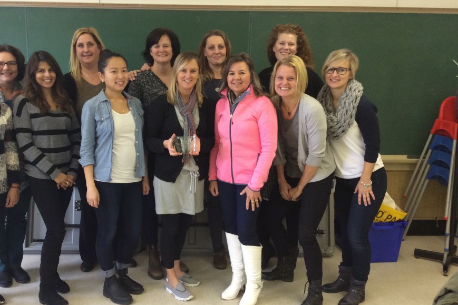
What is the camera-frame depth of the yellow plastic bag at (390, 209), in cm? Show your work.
Edges: (376, 214), (406, 214)
True size across the line of sight ≈ 24.4 cm
Apparent size = 406 - 376 = 30 px
Focal length ≈ 380 px
Depth = focal length * true size / apparent size = 380 * 24.4 / 30 = 309.1 cm
